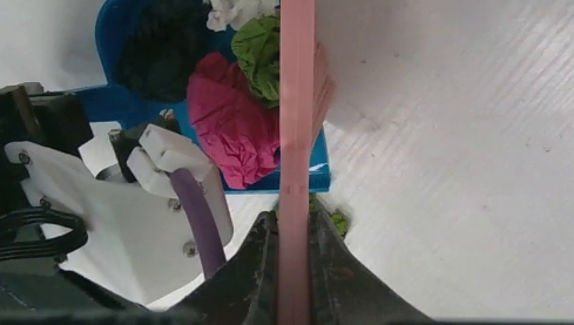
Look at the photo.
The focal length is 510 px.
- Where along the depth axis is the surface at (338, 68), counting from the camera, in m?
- Approximately 0.256 meters.
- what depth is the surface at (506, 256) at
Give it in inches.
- Approximately 10.5 inches.
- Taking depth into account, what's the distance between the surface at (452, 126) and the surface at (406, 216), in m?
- I'd say 0.059 meters.
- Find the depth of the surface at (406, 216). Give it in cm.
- 27.9 centimeters or so.
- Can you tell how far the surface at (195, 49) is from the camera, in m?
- It's 0.264 meters away.
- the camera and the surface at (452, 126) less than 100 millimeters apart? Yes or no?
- no
